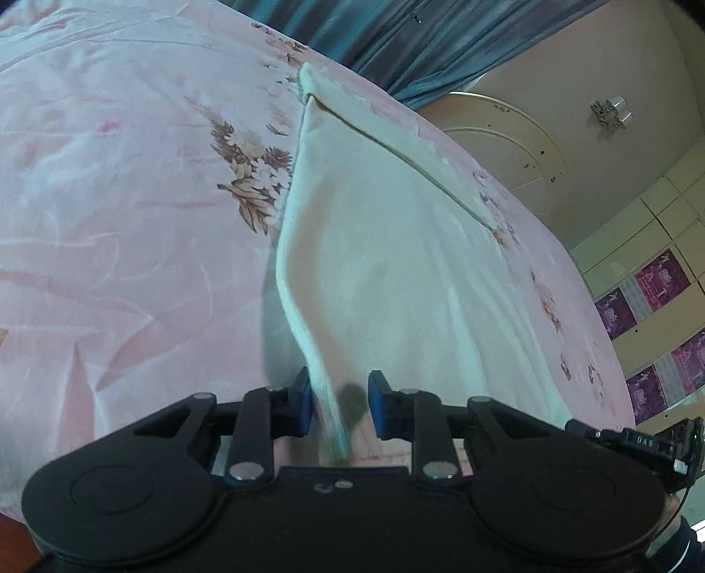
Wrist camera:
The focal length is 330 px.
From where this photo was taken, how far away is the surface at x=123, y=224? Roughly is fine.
about 13 cm
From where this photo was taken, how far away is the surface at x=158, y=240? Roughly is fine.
about 14 cm
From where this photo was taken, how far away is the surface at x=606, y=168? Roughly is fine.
about 188 cm
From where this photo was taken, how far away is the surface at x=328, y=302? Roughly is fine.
about 19 cm
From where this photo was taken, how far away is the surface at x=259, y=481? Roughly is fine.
about 6 cm
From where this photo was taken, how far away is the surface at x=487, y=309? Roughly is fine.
about 34 cm
